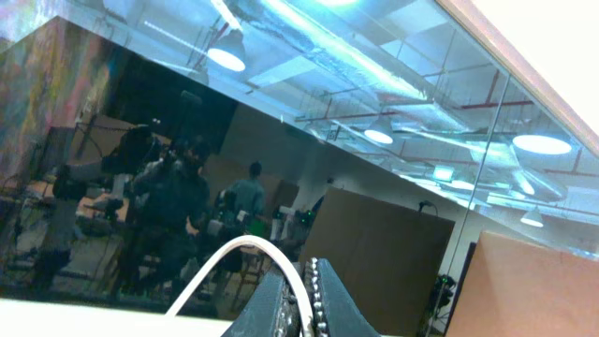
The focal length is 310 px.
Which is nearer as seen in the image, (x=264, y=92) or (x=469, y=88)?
(x=264, y=92)

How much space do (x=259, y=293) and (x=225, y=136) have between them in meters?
0.58

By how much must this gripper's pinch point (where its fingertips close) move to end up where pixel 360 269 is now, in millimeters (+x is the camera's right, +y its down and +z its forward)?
(159, 236, 721)

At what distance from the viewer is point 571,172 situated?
1383mm

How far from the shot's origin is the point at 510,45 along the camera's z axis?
842 mm

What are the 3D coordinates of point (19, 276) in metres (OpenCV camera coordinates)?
(-0.454, 0.173, 0.484)

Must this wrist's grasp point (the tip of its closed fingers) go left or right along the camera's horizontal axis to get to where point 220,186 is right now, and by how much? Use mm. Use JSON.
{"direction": "left", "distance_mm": 166}

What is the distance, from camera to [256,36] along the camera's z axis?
68.7 cm

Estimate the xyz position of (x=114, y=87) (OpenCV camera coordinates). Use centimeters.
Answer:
(-33.0, -14.3, 53.1)

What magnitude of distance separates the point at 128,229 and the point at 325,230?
16.75 inches

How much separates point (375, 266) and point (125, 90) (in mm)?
728

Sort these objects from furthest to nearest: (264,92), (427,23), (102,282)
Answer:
(427,23) > (264,92) > (102,282)

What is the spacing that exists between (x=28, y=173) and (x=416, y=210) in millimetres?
891

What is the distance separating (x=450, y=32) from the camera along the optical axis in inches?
32.01

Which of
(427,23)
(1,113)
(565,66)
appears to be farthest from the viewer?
(565,66)

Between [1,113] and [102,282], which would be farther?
[102,282]

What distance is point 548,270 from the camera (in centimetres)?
76.1

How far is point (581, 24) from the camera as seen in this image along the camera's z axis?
80.9cm

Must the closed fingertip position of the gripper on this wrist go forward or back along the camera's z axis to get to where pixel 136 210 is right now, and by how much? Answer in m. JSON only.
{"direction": "forward", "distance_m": 0.459}

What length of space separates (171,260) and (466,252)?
884 mm

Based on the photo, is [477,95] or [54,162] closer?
[54,162]

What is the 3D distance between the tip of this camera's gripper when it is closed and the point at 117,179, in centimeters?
55.0

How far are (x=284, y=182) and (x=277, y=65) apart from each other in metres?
0.28

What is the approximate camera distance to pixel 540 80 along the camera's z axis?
3.143ft

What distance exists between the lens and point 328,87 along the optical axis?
2.619ft

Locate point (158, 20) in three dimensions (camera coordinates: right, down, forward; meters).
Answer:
(-0.275, -0.286, 0.579)

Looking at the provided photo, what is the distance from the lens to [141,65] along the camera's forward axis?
0.55 m
